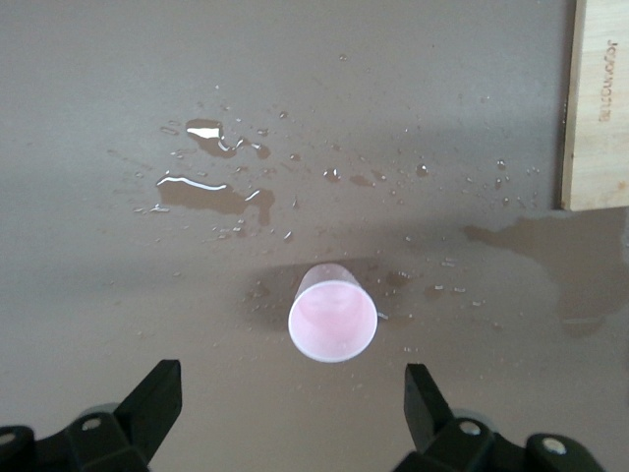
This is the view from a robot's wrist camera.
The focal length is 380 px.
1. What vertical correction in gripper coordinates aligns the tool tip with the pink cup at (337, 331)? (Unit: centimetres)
Down 4.5 cm.
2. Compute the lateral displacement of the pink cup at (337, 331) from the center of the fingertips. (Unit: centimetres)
Right 2.9 cm.
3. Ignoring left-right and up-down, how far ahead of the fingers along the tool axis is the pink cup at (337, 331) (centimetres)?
20.4 cm.
